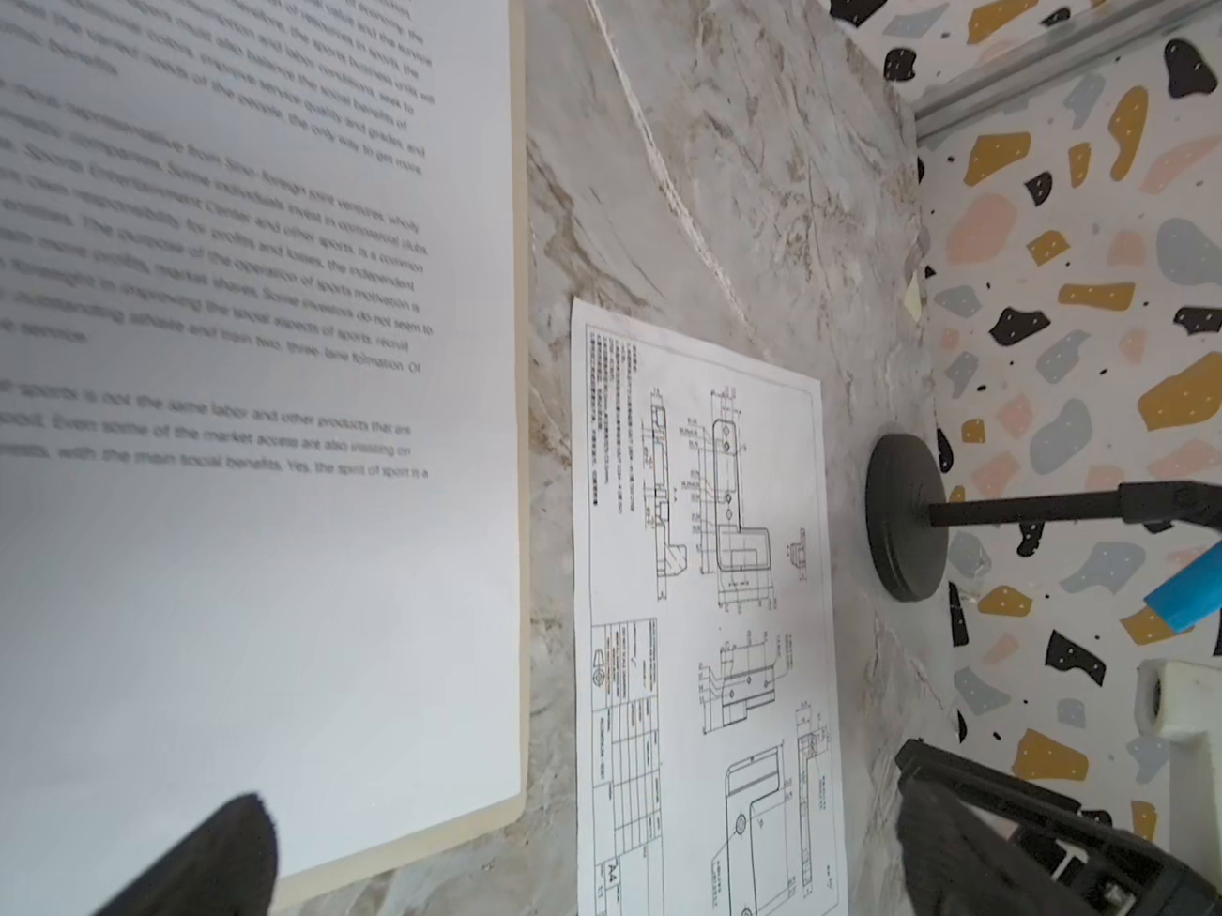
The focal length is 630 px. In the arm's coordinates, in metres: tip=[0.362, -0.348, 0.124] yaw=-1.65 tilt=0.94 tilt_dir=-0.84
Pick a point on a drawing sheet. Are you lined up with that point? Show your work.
Drawing sheet: at (710, 801)
Going straight down, the gripper lands at: (310, 719)
Gap right in the image ≈ 0.181 m
Gap up in the image ≈ -0.059 m
Image right, in the arm's axes = (cos(yaw), sin(yaw)) = (cos(-1.65), sin(-1.65)) = (-0.079, -0.997)
Image up, in the arm's axes = (-sin(yaw), cos(yaw)) = (0.997, -0.079)
Move = gap right × image right + gap up × image up = 0.181 × (-0.079, -0.997) + (-0.059) × (0.997, -0.079) = (-0.073, -0.176) m
Goal = tip + move = (0.362, -0.348) + (-0.073, -0.176) = (0.289, -0.524) m
Distance to move = √((-0.073)² + (-0.176)²) = 0.191 m
Lined up (within 0.02 m)? 0.191 ≥ 0.02, so no
